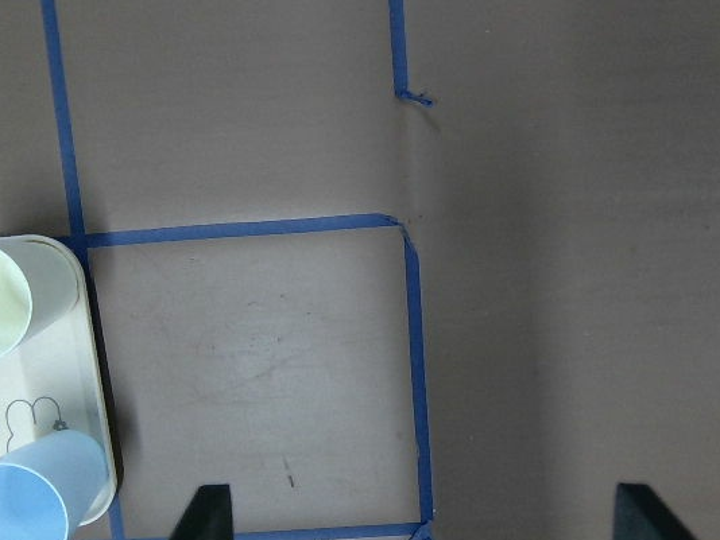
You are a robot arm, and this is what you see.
If an object sitting exactly at the photo's centre swapped places with the blue cup at <15, 517>, which way would that object move, right or left? Answer: Left
From the camera's own point of view, is the blue cup at <15, 517> toward its right or left? Answer: Left
